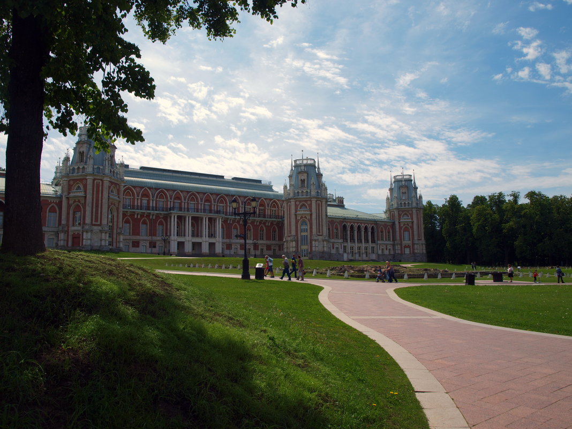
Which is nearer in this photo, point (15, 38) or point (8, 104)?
point (15, 38)

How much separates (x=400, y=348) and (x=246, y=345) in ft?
12.8

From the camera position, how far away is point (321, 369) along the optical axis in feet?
20.2

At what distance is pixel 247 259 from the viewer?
23.3 metres

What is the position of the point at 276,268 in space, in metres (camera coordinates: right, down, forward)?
(-1.05, 5.66, 44.03)

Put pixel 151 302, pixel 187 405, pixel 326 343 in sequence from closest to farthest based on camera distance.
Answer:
pixel 187 405 < pixel 151 302 < pixel 326 343

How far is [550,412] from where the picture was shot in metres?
5.16

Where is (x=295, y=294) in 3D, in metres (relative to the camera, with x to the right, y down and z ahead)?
(0.40, 3.19, 16.67)

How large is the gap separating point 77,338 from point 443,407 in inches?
177

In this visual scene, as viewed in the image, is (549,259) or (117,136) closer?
(117,136)

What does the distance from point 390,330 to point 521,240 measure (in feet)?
218

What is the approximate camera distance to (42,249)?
294 inches

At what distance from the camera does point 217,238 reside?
235 feet

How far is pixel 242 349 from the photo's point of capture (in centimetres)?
567

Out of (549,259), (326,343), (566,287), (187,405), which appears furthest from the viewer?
(549,259)

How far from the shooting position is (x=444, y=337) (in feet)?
31.7

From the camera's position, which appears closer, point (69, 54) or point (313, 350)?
point (313, 350)

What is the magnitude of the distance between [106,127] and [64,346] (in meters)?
5.51

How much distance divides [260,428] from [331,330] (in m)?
5.69

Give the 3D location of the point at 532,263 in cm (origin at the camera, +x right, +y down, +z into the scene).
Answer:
(4236, 839, 7169)

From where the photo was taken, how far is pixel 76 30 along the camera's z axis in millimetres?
8180

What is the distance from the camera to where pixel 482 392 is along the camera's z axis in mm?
5887

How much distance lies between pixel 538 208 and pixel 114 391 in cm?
7581
